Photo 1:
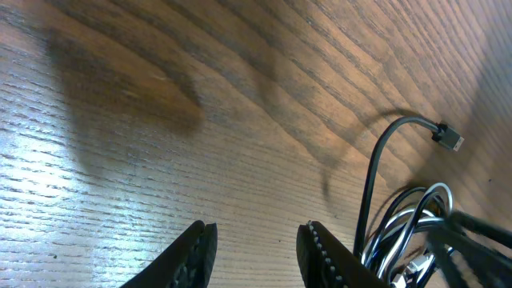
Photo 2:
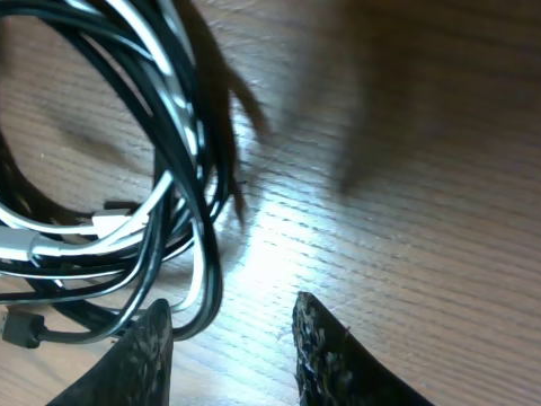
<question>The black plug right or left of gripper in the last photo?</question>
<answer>Left</answer>
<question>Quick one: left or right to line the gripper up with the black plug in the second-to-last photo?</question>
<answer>Right</answer>
